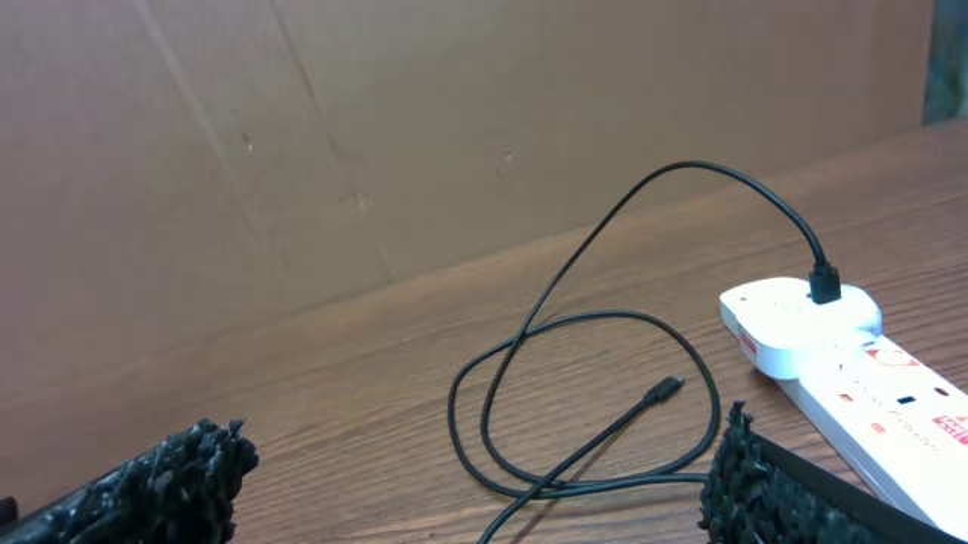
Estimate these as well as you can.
Prompt: Which way to the connector located at [825, 278] from the tool tip, left or right?
Response: right

Prompt: How far ahead of the fingertips is the connector located at [825, 278], measured along the gripper's pointing direction? I need it in centimetres. No need to be exact. Digits only.
Response: 18

